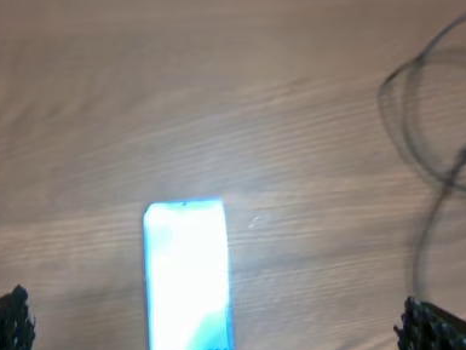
Operator: Quick one: lateral offset from the jaws to the phone at 185,229?
Robot: 3.4 cm left
Operator: Question for the scene: gripper goes 54 cm ahead in its facing direction — is the phone at 185,229 still beyond it? Yes or no?
Robot: no
